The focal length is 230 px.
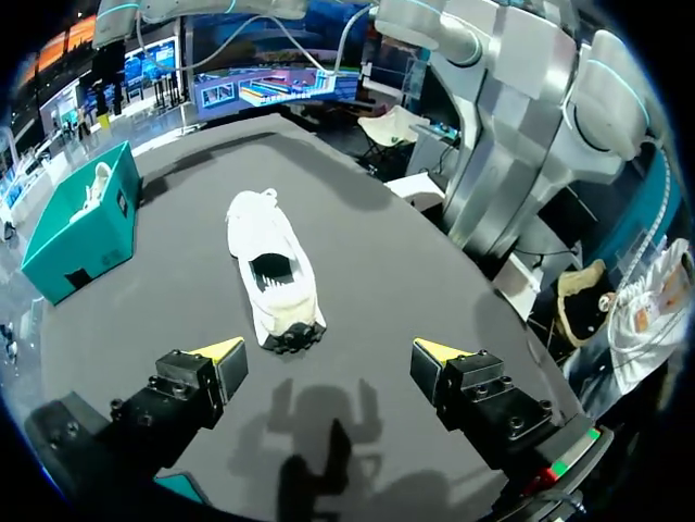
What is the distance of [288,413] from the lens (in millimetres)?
227

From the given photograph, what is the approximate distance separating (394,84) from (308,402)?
5644mm

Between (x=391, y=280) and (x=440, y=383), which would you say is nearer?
(x=440, y=383)

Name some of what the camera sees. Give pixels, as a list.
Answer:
- shoe (272, 273)

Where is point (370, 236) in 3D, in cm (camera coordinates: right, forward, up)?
(5.7, 43.3, 4.5)

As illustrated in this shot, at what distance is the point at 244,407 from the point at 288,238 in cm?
21.9

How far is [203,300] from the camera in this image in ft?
0.986

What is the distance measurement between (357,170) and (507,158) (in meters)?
0.439

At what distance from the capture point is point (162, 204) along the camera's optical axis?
416mm

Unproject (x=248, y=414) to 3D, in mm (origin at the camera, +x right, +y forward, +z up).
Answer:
(-112, 216, -186)

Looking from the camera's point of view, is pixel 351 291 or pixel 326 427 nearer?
pixel 326 427

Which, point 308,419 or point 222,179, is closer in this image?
point 308,419

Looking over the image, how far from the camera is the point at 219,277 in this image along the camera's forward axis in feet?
1.084

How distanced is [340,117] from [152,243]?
3.680m

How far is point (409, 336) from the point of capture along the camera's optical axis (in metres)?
0.315

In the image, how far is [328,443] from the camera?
0.209 metres

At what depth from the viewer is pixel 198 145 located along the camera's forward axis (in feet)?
2.042

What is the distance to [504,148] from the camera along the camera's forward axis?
1.505 ft
